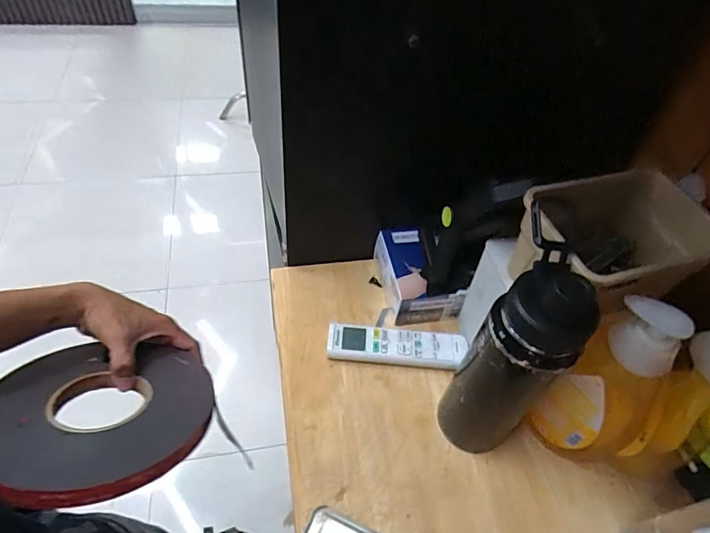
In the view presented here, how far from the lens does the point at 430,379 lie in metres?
0.570

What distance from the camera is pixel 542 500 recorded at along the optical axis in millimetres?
494

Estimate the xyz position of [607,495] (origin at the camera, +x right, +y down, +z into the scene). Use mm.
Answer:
(277, 251, 503)

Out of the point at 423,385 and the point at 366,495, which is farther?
the point at 423,385

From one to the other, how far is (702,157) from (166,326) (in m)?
0.627

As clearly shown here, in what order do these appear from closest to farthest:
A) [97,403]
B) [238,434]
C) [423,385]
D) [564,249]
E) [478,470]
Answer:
1. [564,249]
2. [97,403]
3. [478,470]
4. [423,385]
5. [238,434]

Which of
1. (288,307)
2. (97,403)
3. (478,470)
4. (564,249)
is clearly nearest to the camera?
(564,249)

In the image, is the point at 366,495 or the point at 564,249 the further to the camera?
the point at 366,495

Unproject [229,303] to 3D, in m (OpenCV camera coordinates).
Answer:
(-0.452, 0.133, 1.644)

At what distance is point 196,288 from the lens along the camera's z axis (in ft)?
5.555

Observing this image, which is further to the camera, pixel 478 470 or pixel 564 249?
pixel 478 470

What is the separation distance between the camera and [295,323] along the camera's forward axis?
0.607 metres

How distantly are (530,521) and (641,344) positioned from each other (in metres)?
0.233

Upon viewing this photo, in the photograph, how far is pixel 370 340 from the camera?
0.574 metres

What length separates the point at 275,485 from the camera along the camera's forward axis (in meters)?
1.220

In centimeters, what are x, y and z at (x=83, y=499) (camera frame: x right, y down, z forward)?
(-20.0, 17.2, 33.8)

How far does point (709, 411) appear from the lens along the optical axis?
0.428 metres

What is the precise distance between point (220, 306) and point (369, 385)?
119.5 centimetres

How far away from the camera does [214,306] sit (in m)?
1.645

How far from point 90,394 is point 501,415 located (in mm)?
401

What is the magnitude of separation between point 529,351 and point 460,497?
22.1cm

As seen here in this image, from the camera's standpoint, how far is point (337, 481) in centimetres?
48.4

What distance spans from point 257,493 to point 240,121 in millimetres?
1638
